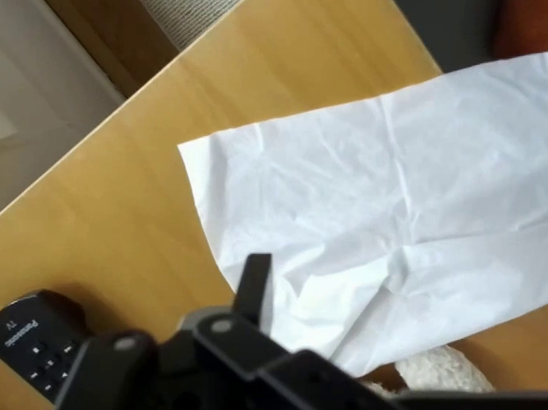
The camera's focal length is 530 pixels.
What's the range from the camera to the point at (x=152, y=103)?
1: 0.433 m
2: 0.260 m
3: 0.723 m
2
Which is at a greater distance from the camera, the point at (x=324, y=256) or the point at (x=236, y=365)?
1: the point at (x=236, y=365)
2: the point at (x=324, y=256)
2
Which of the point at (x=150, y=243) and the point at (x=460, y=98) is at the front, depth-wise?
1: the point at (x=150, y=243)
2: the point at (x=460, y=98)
2
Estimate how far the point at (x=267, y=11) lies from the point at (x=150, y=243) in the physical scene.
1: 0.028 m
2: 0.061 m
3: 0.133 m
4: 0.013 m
3
